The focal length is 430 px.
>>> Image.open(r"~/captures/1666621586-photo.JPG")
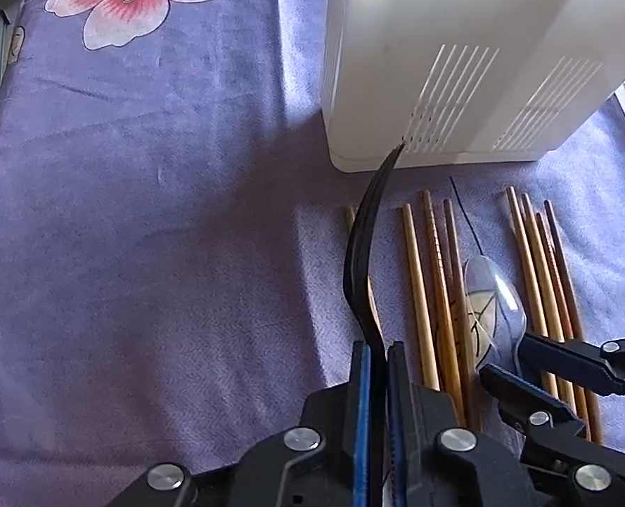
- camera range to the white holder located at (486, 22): 4.7 inches.
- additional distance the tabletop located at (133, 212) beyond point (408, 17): 3.5 inches.
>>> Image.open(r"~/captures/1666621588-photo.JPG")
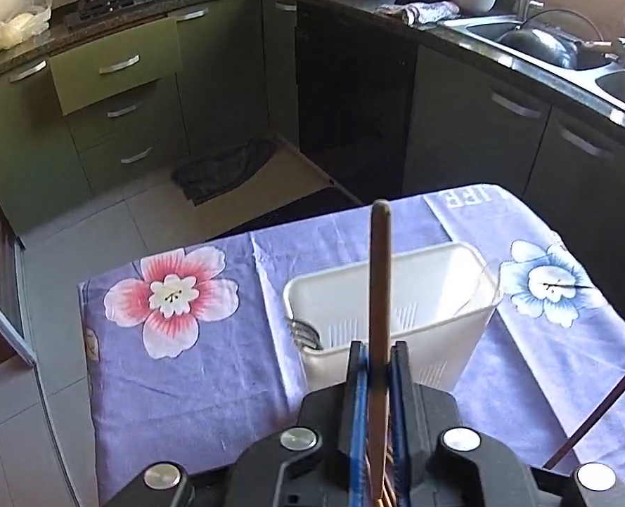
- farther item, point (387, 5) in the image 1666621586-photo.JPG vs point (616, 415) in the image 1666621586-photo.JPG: Point (616, 415) in the image 1666621586-photo.JPG.
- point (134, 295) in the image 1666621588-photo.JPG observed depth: 19.6 inches.
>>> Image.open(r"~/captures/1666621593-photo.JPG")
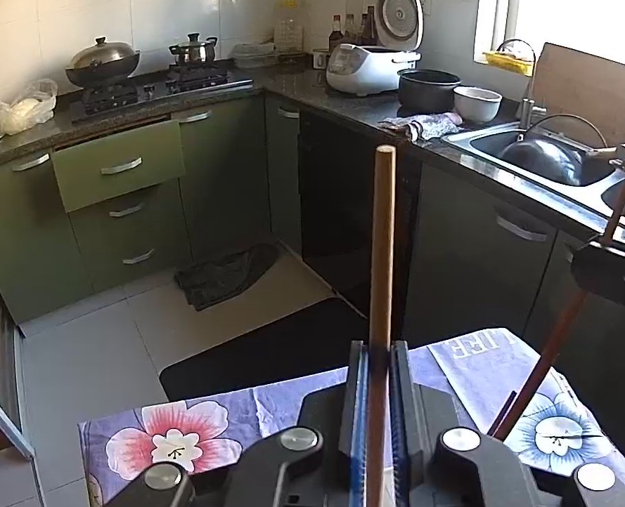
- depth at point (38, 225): 55.0 inches.
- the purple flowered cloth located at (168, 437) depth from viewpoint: 18.5 inches.
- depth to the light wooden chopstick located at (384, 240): 5.4 inches.
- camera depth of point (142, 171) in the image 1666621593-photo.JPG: 57.2 inches.
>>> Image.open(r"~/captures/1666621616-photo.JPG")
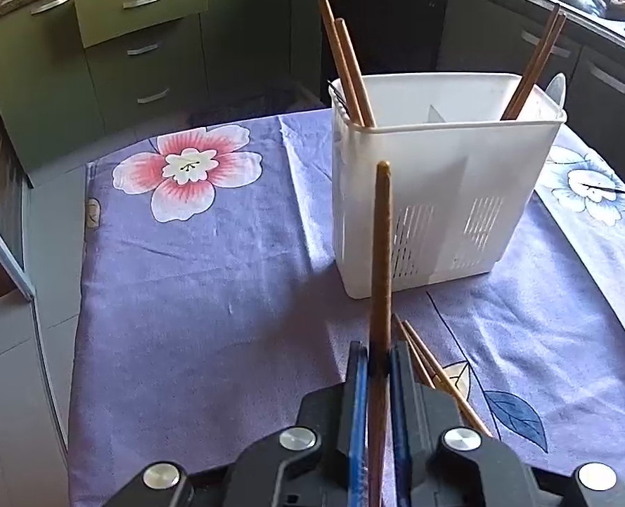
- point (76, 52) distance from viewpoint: 51.5 inches.
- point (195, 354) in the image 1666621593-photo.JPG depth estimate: 61.1 inches.
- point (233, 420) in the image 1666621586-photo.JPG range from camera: 7.0 inches.
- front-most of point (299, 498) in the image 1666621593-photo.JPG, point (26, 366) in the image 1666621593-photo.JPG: Point (299, 498) in the image 1666621593-photo.JPG.
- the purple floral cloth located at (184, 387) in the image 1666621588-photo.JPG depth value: 16.2 inches.
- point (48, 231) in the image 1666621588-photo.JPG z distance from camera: 65.2 inches.
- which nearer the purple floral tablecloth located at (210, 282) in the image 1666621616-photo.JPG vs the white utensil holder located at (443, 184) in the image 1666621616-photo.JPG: The white utensil holder.
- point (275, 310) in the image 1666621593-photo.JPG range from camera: 68.6 inches.
